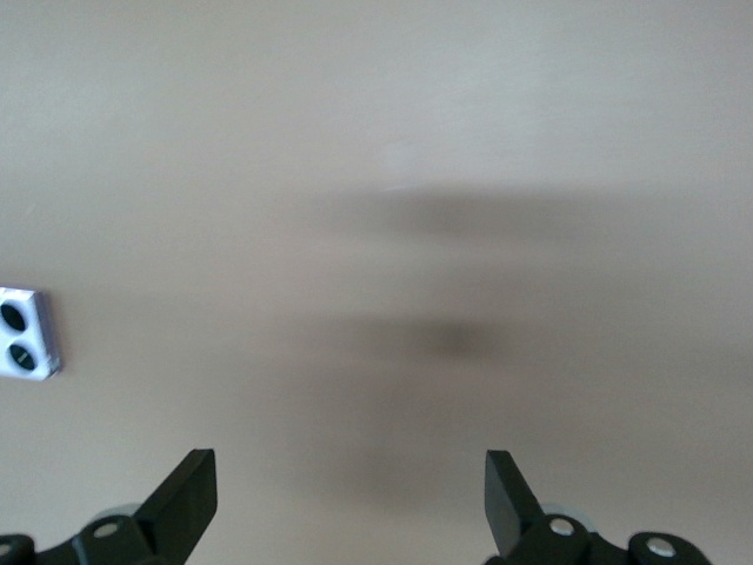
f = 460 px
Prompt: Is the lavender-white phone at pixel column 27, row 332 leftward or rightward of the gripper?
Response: left

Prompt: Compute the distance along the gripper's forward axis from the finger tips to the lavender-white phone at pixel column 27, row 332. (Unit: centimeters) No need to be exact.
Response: 25cm

